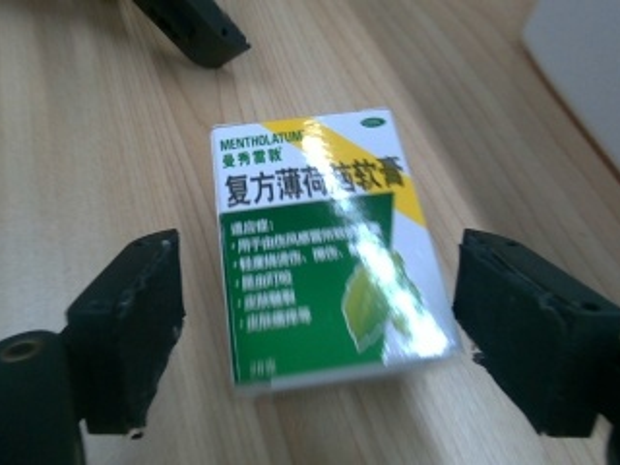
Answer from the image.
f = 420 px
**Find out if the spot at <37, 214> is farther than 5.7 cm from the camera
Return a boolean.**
true

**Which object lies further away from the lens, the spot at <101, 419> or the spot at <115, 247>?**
spot at <115, 247>

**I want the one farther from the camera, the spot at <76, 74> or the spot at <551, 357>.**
spot at <76, 74>

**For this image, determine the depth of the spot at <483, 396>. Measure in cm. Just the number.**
12.5

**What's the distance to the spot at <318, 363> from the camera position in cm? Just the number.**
8.3

